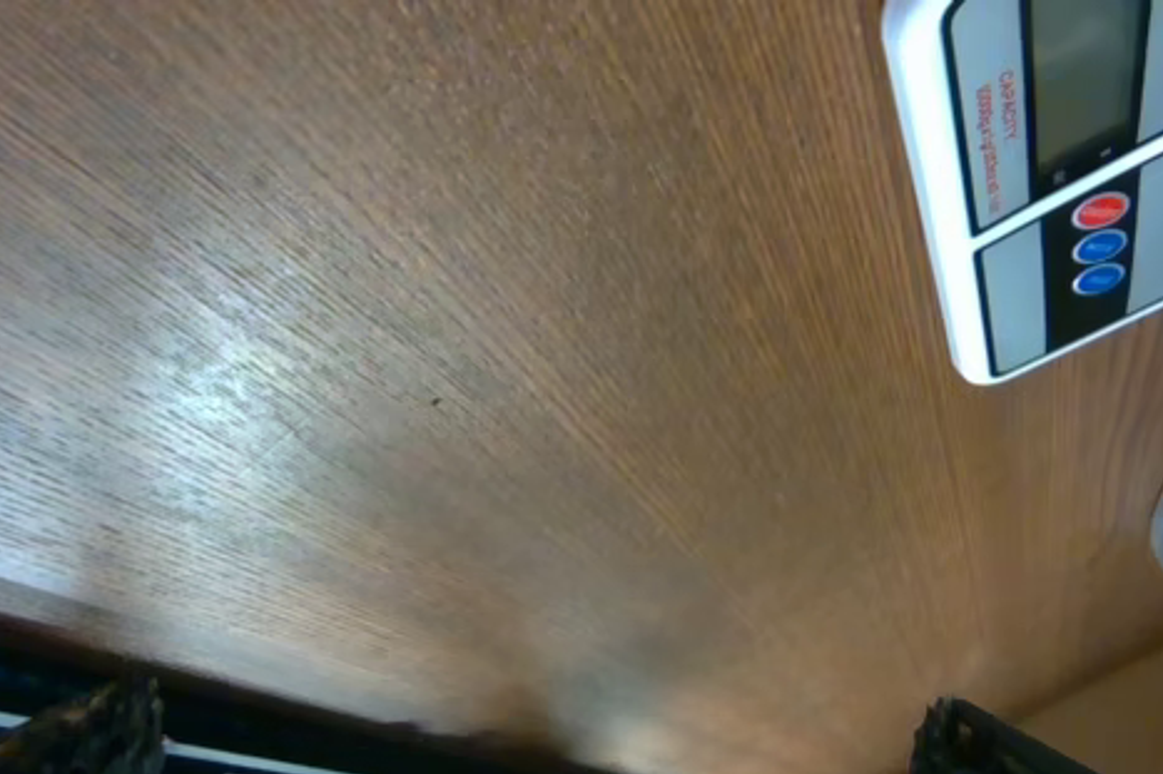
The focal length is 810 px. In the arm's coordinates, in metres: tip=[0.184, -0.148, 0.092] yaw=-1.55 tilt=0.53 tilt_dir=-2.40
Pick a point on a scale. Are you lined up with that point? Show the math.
Scale: pixel (1126, 123)
Spot straight below the gripper: (355, 242)
Gap right in the image ≈ 0.171 m
Gap up in the image ≈ 0.007 m
Image right, in the arm's axes = (cos(yaw), sin(yaw)) = (cos(-1.55), sin(-1.55)) = (0.021, -1.000)
Image up, in the arm's axes = (-sin(yaw), cos(yaw)) = (1.000, 0.021)
Move = gap right * image right + gap up * image up = 0.171 * (0.021, -1.000) + 0.007 * (1.000, 0.021) = (0.011, -0.171) m
New position = tip + move = (0.184, -0.148) + (0.011, -0.171) = (0.195, -0.319) m
Length of the move = sqrt(0.011^2 + (-0.171)^2) = 0.171 m
Lined up (within 0.02 m)? 0.171 >= 0.02, so no
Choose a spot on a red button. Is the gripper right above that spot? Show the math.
Red button: pixel (1104, 210)
Spot straight below the gripper: (355, 242)
Gap right in the image ≈ 0.184 m
Gap up in the image ≈ -0.018 m, after correcting for the viewing angle (in raw pixels, the point is above the landing spot)
Image right, in the arm's axes = (cos(yaw), sin(yaw)) = (cos(-1.55), sin(-1.55)) = (0.021, -1.000)
Image up, in the arm's axes = (-sin(yaw), cos(yaw)) = (1.000, 0.021)
Move = gap right * image right + gap up * image up = 0.184 * (0.021, -1.000) + (-0.018) * (1.000, 0.021) = (-0.014, -0.184) m
New position = tip + move = (0.184, -0.148) + (-0.014, -0.184) = (0.170, -0.332) m
Length of the move = sqrt((-0.014)^2 + (-0.184)^2) = 0.185 m
Lined up (within 0.02 m)? 0.185 >= 0.02, so no
